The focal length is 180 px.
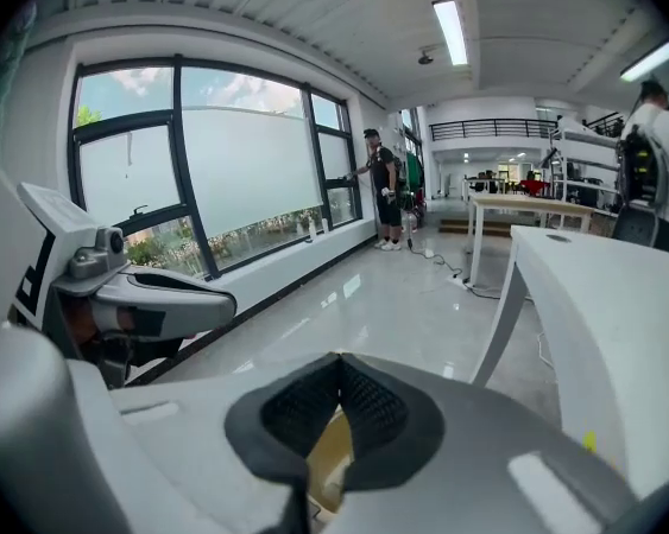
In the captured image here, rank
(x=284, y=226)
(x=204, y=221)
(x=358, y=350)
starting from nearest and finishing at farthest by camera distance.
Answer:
(x=358, y=350) → (x=204, y=221) → (x=284, y=226)

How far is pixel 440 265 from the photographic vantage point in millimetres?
1790

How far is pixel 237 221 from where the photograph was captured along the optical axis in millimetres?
1632

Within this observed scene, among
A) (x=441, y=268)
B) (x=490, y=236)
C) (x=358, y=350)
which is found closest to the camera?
(x=358, y=350)

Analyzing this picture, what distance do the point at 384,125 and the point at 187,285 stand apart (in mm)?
4335

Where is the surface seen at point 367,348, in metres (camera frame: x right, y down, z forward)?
(0.198, 0.491, 1.015)

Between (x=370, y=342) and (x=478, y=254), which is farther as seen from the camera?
(x=478, y=254)

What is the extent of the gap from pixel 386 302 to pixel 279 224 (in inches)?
57.51

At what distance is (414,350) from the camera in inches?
35.88

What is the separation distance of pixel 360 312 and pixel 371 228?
201.8cm

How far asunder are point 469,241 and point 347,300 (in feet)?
5.876

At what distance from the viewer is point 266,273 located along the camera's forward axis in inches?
64.00

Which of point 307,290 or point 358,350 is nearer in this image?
point 358,350

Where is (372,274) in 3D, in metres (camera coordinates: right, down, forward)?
(0.412, 0.085, 1.912)

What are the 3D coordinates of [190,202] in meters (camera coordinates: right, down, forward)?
(-1.181, -0.525, 1.204)

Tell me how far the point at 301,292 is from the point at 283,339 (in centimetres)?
67.1

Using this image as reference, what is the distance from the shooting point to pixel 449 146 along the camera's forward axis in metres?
3.926

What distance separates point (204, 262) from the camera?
4.630 ft

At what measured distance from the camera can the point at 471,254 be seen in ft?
6.231

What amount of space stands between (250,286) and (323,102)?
2.918 meters

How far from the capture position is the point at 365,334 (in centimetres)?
112.8

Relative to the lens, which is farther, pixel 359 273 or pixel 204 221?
pixel 359 273

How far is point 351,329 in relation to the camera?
1.196 m
